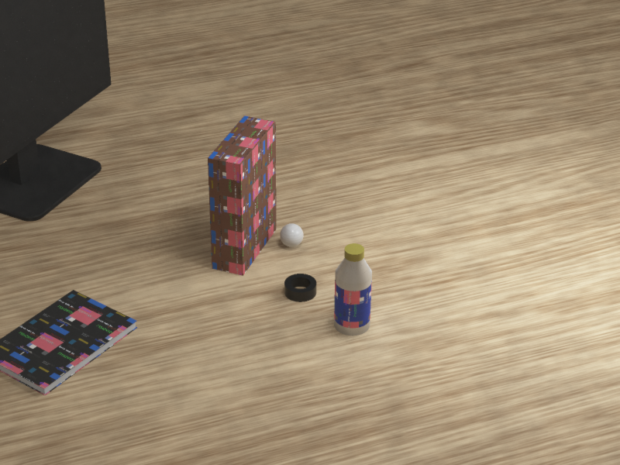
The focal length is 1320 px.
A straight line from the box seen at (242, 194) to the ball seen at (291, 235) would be 0.16 metres long.
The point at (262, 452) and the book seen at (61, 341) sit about 0.39 metres from each other.
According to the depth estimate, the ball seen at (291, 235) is 2.23 metres from the camera.
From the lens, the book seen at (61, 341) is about 2.01 metres away.
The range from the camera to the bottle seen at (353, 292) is 2.01 metres.
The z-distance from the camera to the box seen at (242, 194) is 2.10 metres.
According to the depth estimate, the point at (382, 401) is 1.92 metres from the camera.
